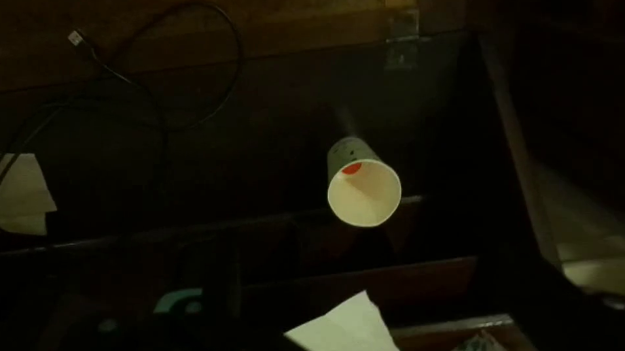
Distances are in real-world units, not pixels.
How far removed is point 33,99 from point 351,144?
40.3cm

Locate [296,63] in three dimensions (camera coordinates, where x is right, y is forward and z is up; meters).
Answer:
(-0.020, 0.601, 0.139)

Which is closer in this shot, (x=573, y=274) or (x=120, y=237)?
(x=120, y=237)

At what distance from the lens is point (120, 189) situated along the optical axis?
0.65m

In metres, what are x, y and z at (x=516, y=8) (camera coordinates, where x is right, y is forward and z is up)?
(0.519, 1.286, 0.427)

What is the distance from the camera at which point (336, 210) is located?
0.57 meters

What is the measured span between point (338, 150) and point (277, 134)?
0.278ft

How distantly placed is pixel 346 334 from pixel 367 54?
342 millimetres

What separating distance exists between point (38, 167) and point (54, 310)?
188 mm

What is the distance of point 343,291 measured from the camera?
0.56m

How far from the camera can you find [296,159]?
0.66m

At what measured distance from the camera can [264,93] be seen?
24.11 inches

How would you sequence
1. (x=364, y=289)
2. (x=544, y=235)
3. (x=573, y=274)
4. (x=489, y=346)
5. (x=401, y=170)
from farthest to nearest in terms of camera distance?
(x=573, y=274)
(x=401, y=170)
(x=364, y=289)
(x=544, y=235)
(x=489, y=346)

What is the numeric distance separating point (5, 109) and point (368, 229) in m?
0.50

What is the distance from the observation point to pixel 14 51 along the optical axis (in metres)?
0.55

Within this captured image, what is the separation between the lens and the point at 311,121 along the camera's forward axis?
2.090ft

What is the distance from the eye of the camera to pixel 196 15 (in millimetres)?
562

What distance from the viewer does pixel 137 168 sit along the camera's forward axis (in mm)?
634

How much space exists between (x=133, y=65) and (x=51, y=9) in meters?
0.10

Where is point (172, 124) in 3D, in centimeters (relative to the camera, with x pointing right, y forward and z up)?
(-18.1, 61.4, 6.6)

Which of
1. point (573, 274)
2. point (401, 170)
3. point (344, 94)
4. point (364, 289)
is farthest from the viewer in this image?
point (573, 274)
